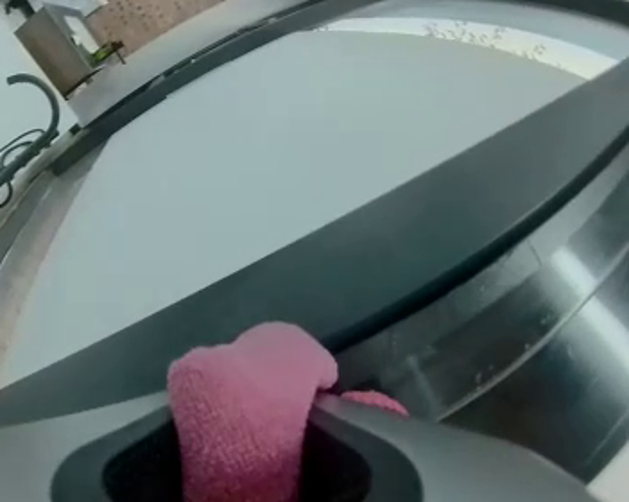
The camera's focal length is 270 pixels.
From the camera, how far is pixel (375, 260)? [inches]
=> 5.3 in
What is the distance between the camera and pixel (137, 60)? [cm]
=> 158.1 cm
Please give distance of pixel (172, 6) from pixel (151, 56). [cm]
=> 137.5 cm
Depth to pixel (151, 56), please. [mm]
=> 1617 mm
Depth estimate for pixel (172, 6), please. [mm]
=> 2163 mm
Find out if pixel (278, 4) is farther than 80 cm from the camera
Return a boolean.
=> true
